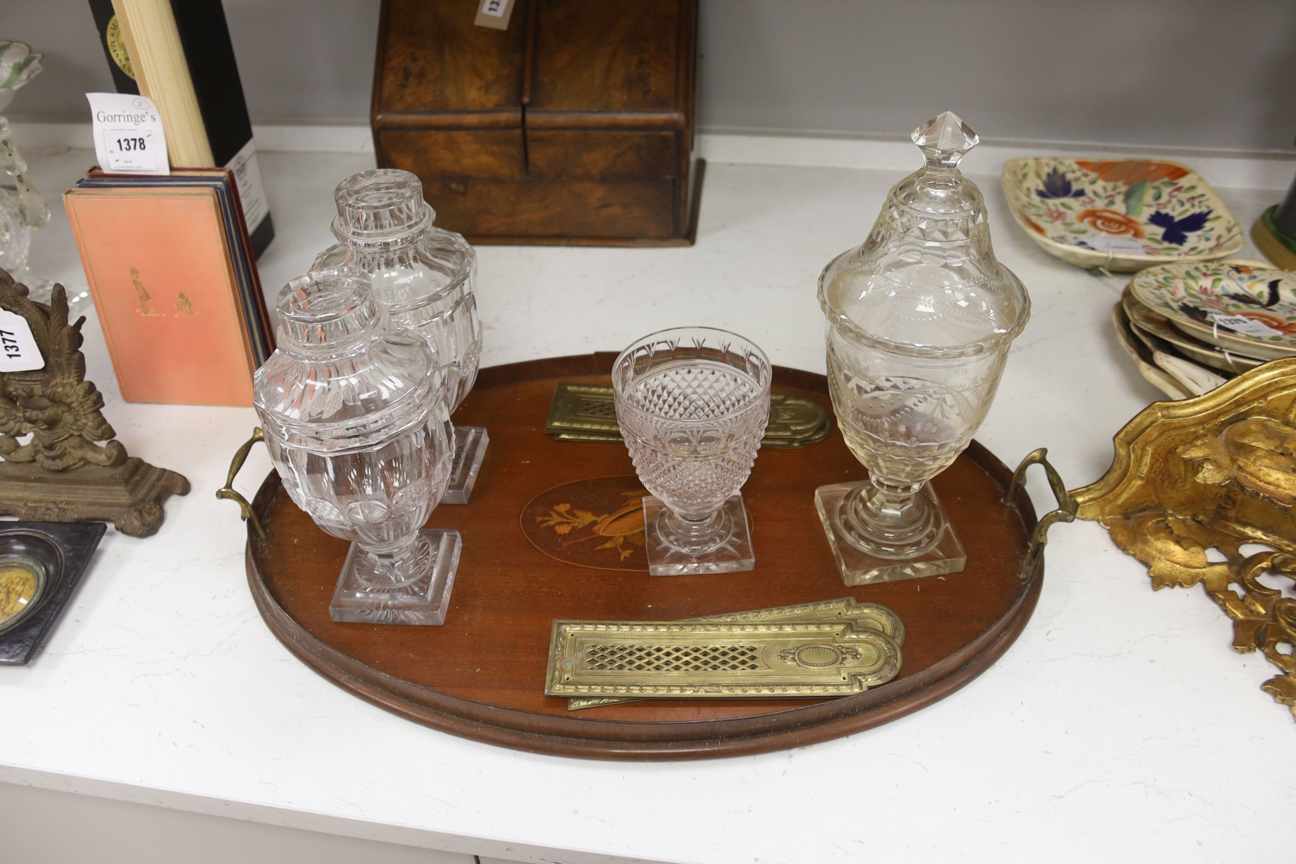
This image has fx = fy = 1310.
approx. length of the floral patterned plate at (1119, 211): 23.6 cm
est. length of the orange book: 18.7 cm
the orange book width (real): 11.5 cm
